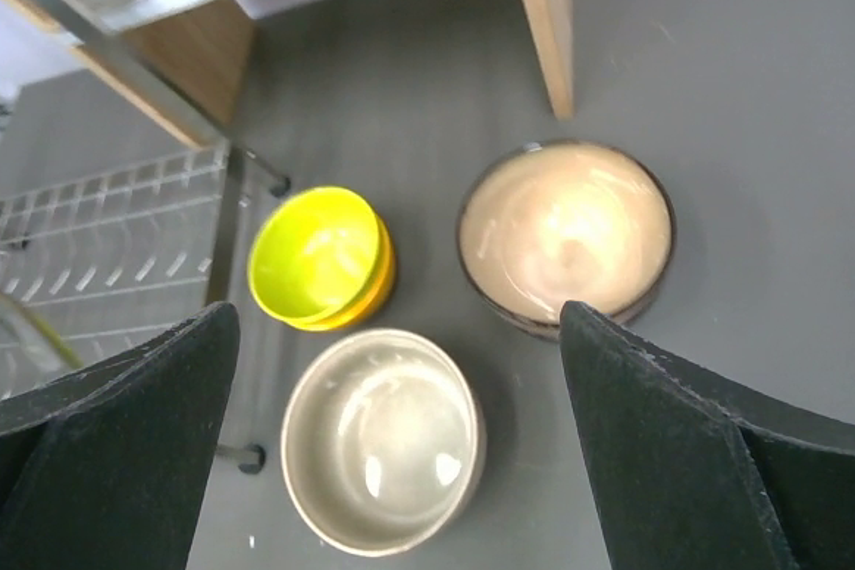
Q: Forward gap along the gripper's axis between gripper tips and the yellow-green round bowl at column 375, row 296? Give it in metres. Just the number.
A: 0.168
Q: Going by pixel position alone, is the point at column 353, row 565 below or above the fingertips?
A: below
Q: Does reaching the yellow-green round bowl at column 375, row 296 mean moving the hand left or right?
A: left
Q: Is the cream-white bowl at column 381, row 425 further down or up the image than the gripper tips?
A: down
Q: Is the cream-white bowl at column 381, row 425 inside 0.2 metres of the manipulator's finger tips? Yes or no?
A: no
